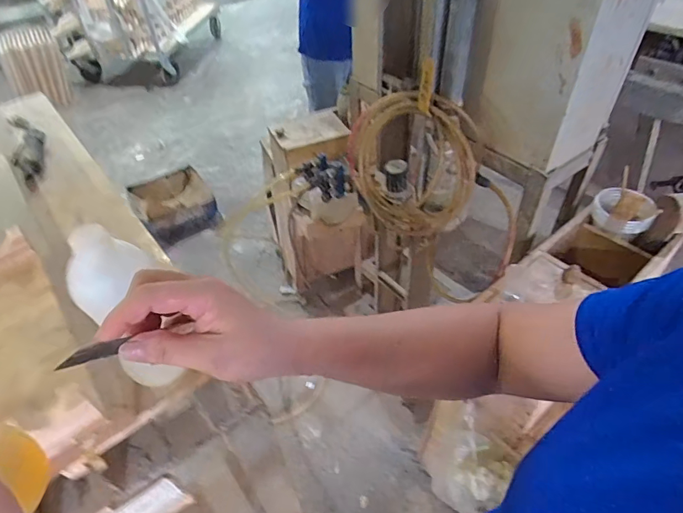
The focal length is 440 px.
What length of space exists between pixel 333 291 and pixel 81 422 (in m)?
1.33

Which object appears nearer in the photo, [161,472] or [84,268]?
[84,268]

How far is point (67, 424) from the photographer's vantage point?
1.522ft

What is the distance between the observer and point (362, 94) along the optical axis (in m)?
1.19

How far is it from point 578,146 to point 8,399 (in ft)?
3.31

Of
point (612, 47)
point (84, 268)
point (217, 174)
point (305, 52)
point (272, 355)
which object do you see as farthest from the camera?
point (217, 174)

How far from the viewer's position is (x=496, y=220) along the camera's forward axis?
6.515 ft

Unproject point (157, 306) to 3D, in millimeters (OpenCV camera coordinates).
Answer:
(-116, 31, 275)

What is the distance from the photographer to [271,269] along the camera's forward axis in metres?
1.96

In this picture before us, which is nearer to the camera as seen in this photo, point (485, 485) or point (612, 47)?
point (612, 47)

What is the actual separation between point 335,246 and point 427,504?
2.925 feet

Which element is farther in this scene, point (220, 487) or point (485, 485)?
point (220, 487)

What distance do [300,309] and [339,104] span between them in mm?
785

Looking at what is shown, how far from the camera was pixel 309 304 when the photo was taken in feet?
5.80

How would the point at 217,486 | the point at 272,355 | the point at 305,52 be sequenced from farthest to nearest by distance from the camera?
1. the point at 305,52
2. the point at 217,486
3. the point at 272,355

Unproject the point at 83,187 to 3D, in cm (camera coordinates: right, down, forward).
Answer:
(-51.8, -13.9, 87.9)

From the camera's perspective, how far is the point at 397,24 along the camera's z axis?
0.94m

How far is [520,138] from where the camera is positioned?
0.85 metres

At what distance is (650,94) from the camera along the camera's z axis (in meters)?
1.39

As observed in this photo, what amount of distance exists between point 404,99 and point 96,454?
757mm

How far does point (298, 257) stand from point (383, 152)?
1.903ft

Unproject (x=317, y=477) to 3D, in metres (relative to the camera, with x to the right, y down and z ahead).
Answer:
(-0.071, 0.652, 1.290)

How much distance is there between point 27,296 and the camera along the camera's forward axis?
60.3cm
